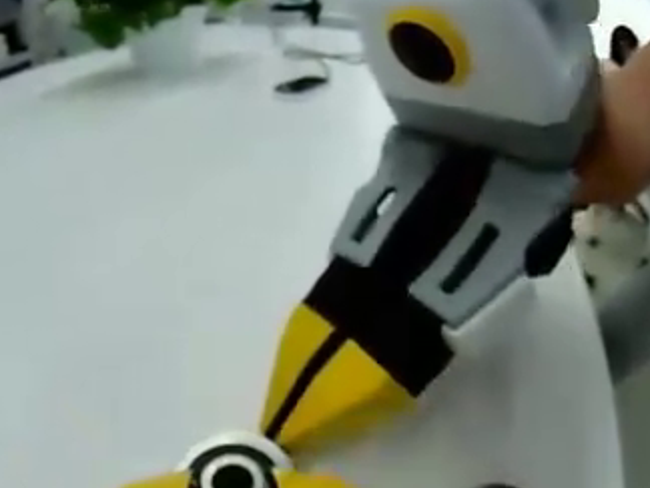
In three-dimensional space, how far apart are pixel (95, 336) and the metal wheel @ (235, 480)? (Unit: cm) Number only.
10.9
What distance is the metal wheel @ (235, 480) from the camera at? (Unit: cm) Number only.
11.3
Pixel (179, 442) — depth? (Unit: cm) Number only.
14.0
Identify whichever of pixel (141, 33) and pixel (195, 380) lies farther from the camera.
pixel (141, 33)
